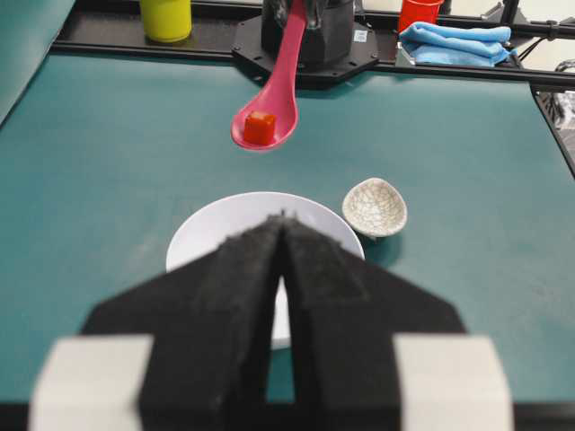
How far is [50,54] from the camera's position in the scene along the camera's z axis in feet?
2.67

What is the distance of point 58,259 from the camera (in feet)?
1.68

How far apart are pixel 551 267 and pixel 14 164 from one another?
554 mm

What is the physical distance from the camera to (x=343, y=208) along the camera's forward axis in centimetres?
54.2

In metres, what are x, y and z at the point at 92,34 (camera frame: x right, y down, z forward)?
(-0.282, -0.270, 0.868)

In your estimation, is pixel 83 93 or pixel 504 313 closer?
pixel 504 313

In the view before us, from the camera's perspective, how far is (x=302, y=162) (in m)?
0.64

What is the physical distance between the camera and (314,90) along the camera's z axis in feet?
2.52

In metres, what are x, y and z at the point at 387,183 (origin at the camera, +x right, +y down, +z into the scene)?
(0.110, -0.028, 0.573)

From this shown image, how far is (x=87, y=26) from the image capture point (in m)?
0.89

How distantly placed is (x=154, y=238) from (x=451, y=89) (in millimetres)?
476

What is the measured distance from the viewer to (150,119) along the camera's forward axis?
2.276 ft

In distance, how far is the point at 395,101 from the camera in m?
0.76

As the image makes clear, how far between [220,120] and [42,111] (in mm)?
217

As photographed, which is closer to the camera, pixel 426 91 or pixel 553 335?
pixel 553 335

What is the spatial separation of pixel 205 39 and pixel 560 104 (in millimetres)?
1407

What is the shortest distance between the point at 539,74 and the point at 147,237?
614 millimetres

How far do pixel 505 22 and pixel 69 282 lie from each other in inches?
31.20

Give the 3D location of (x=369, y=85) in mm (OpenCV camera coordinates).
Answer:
(126, -173, 786)

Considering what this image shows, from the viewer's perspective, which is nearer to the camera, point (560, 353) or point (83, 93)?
point (560, 353)

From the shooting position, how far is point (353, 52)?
808 millimetres
